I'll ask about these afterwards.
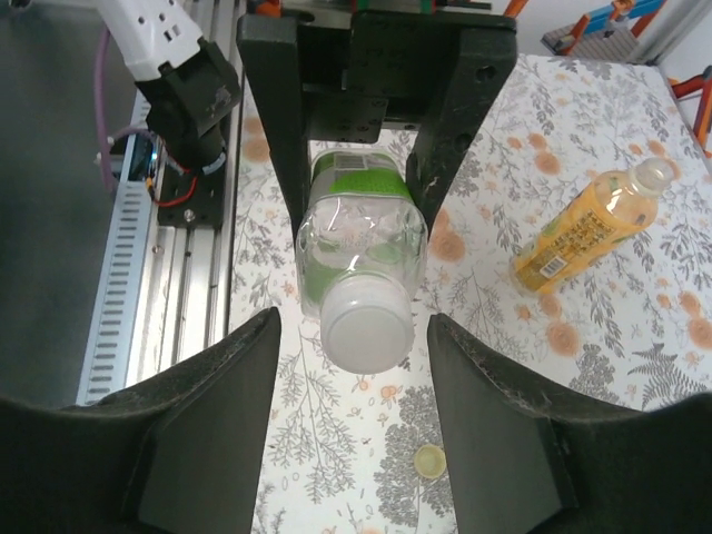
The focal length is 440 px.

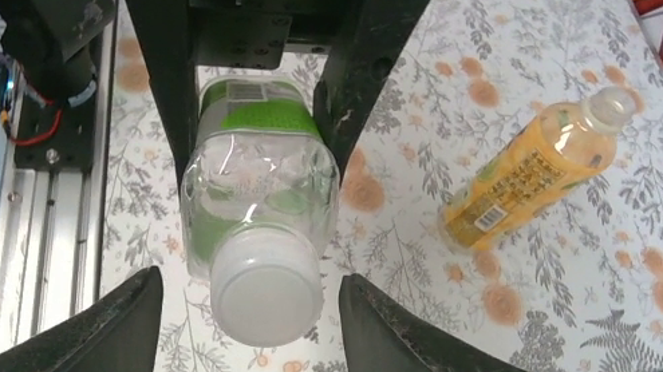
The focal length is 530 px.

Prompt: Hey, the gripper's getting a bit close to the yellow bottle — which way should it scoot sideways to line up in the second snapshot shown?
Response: right

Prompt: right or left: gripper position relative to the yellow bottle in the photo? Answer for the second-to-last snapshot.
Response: left

